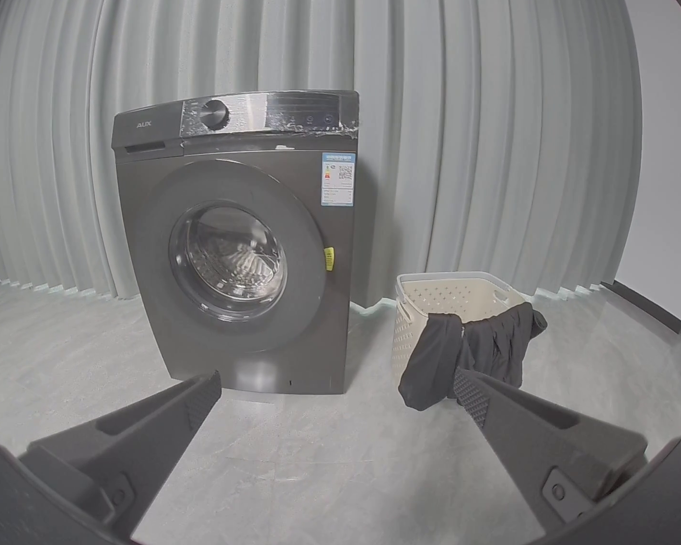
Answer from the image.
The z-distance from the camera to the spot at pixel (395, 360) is eight hundred fifty-six millimetres.
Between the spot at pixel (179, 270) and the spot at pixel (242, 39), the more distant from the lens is the spot at pixel (242, 39).
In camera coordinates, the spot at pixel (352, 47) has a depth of eight hundred six millimetres.
